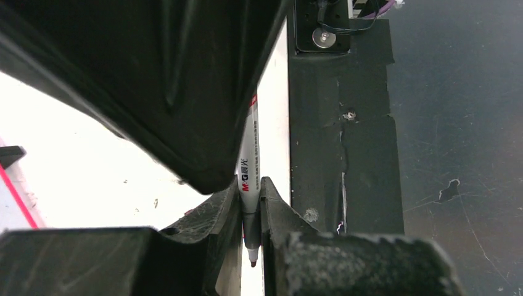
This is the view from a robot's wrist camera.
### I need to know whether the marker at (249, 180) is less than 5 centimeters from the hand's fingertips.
Yes.

